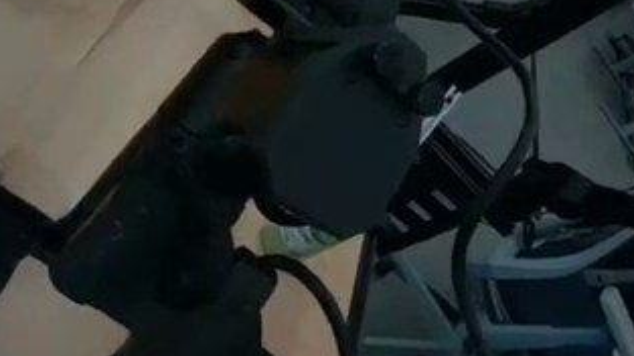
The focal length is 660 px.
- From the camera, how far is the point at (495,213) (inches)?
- around 39.3 inches
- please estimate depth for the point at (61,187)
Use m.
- around 0.510 meters
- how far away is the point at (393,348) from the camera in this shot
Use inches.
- around 78.2 inches
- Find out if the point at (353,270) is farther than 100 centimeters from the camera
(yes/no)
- no
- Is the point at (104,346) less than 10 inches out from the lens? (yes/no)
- no
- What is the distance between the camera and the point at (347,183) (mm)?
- around 240 millimeters
